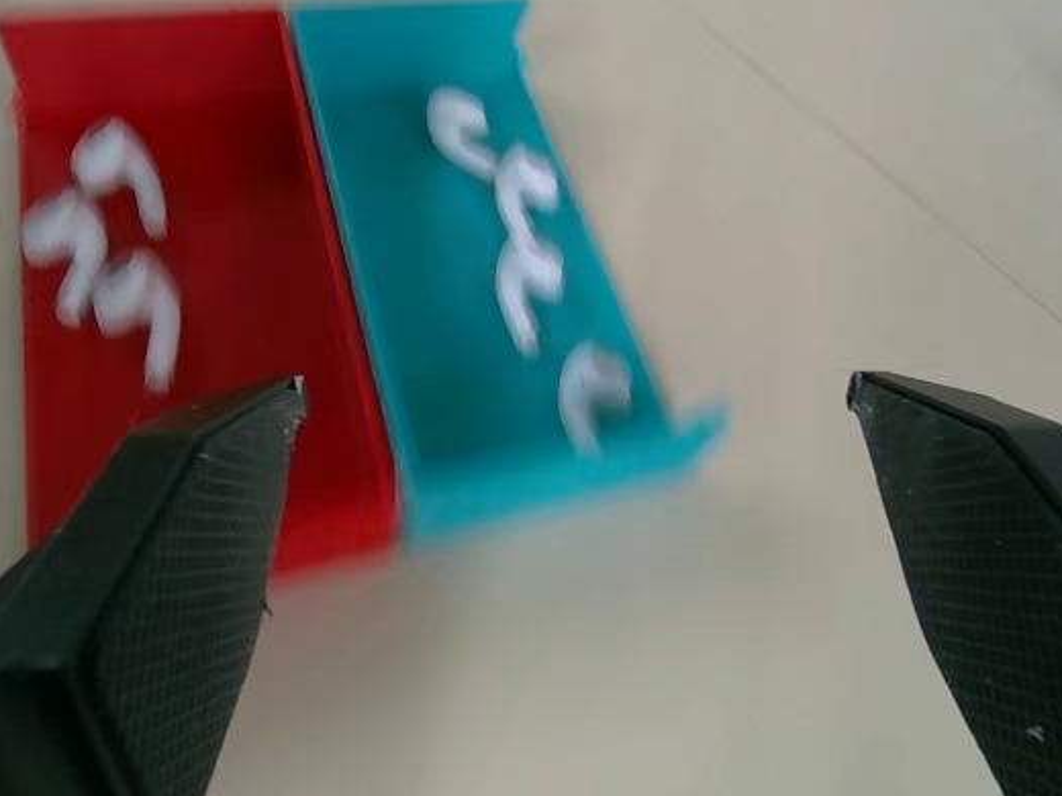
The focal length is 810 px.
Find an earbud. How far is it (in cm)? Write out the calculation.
Pixel: (109, 160)
Edges: (88, 129), (161, 238)
Span in pixels = √((161 − 88)² + (238 − 129)²) = 131 px
Real span ≈ 3.7 cm
Depth = focal length × real span / span in pixels = 810 × 3.7 / 131 = 22.9 cm
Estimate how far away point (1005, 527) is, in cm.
7.1
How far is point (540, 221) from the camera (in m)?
0.238
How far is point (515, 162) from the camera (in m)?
0.236
